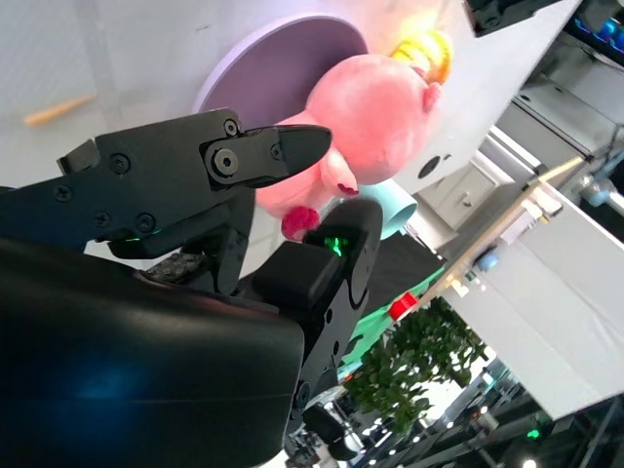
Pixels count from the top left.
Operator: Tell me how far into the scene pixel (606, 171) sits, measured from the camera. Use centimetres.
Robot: 186.3 cm
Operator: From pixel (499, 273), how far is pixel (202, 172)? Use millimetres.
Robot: 2283 mm
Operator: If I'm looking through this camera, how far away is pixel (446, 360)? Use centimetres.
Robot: 383.0 cm
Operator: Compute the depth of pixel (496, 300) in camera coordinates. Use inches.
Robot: 85.8 in
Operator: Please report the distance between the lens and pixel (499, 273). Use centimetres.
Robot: 210.8 cm
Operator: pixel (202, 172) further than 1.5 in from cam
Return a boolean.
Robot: True
